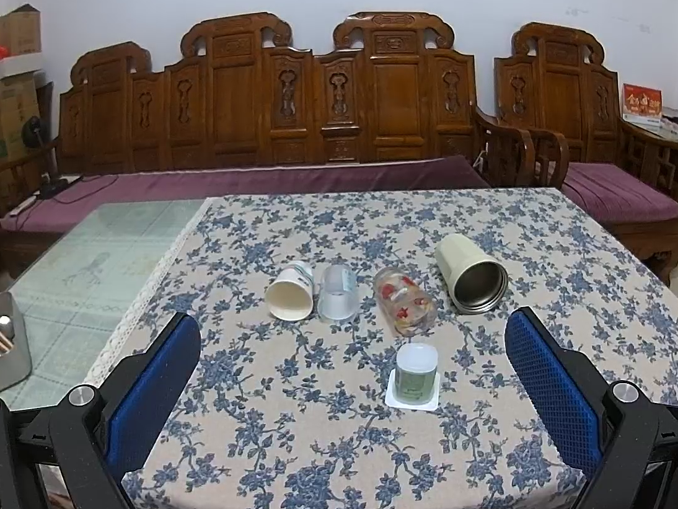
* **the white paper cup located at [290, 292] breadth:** 6.9 cm
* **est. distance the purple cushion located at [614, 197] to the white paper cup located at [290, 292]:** 118.5 cm
